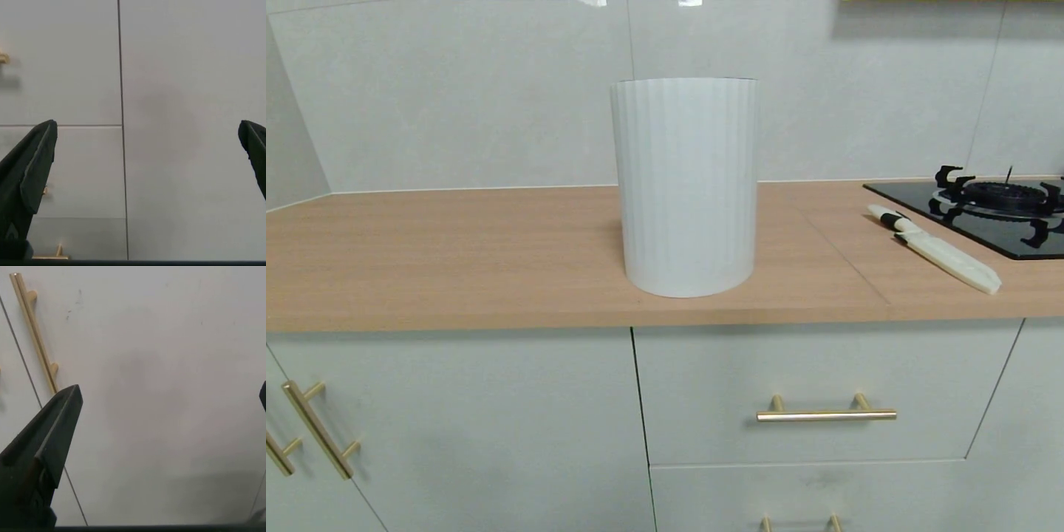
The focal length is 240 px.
Out of point <160, 510> and the cabinet fronts at <162, 340>, the one further from the camera is point <160, 510>.
Out of point <224, 516> and point <219, 326>, the one further from the camera is point <224, 516>.
Out of point <34, 303> and point <248, 516>, the one further from the camera is point <248, 516>.
Out of point <254, 294> and point <103, 375>, the one further from the camera is point <103, 375>.
From point <103, 375> to the cabinet fronts at <162, 340> it is 9.1 centimeters.
The direct distance between point <248, 516> and point <34, 303> works out to 62.3 centimeters.
Measured point to point, point <160, 510> and point <224, 516> are 16.6 centimeters apart.
Taking depth into account, point <219, 326> and point <254, 294> are 5.0 centimeters apart.
